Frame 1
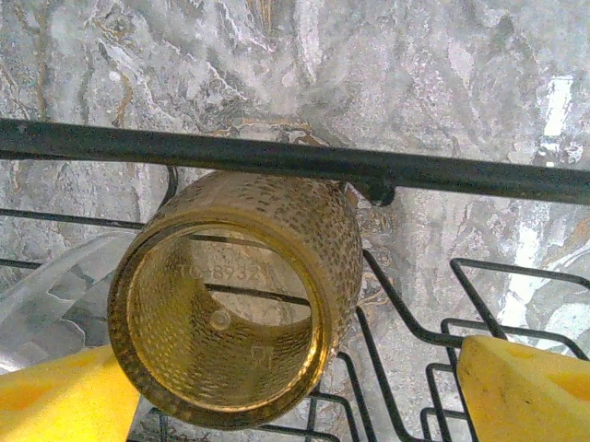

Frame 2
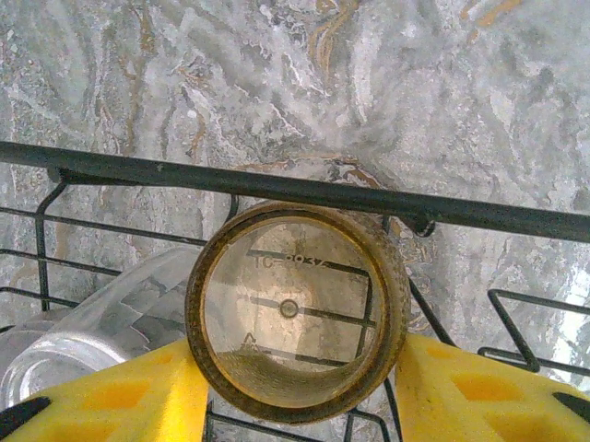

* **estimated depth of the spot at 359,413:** 209 mm
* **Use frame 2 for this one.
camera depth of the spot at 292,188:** 73 mm
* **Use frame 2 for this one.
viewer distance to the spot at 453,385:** 67 mm
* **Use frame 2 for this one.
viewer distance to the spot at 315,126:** 181 mm
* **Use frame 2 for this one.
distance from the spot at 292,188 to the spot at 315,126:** 116 mm
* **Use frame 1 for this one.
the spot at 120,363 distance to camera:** 77 mm
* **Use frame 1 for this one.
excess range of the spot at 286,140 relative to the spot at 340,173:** 110 mm
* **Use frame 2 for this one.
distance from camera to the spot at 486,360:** 76 mm
